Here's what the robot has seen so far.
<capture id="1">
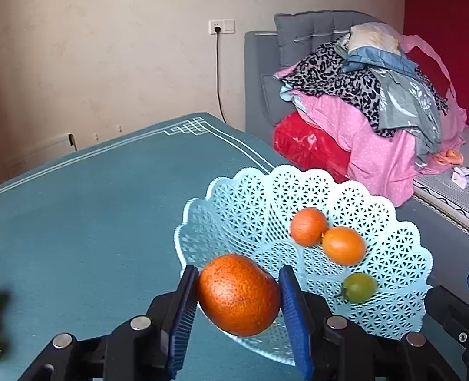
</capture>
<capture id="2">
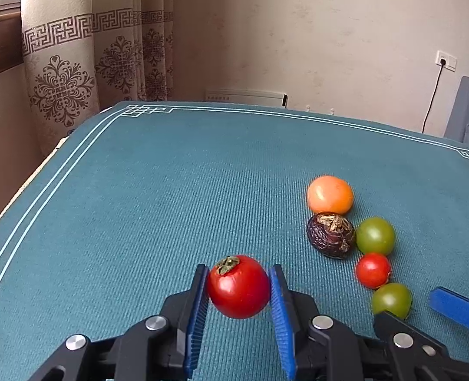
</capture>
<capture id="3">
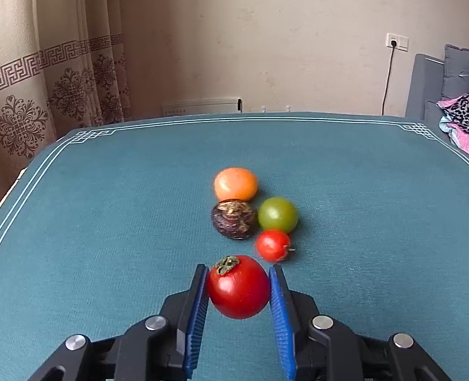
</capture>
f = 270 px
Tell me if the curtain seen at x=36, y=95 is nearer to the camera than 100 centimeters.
Yes
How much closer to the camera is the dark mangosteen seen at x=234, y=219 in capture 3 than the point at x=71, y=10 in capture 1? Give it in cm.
65.9 centimeters
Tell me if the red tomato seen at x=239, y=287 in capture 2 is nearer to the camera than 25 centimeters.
Yes
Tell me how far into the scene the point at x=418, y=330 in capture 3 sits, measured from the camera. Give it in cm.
15.0 centimeters
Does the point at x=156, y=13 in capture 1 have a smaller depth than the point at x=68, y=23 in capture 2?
No
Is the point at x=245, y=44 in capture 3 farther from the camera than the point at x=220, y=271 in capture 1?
Yes
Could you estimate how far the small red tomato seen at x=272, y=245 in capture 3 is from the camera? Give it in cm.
20.3 centimeters
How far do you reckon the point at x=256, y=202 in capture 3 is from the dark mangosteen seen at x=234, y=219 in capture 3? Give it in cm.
5.3 centimeters
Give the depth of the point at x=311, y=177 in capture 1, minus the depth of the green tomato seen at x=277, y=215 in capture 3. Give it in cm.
6.5 centimeters
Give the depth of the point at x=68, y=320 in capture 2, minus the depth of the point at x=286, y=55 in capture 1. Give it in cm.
-138.0 centimeters
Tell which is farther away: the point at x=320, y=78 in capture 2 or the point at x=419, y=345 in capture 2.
The point at x=320, y=78 in capture 2
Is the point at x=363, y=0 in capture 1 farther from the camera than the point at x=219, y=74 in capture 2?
Yes
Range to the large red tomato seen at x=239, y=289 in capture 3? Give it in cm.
10.4 centimeters
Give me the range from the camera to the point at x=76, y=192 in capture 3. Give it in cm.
27.8 centimeters
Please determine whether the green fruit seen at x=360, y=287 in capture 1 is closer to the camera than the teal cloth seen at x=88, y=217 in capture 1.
Yes
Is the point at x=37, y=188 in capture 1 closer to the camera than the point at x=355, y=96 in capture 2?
Yes
